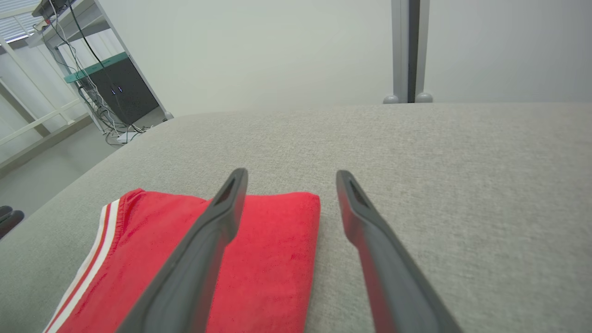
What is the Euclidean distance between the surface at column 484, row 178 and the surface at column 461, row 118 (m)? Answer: 0.113 meters
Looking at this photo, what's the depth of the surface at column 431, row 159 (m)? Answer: 0.211 meters
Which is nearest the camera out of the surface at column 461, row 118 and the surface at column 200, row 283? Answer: The surface at column 200, row 283
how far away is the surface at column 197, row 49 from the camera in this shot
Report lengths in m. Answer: 0.760 meters
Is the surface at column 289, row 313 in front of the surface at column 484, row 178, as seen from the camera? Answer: Yes
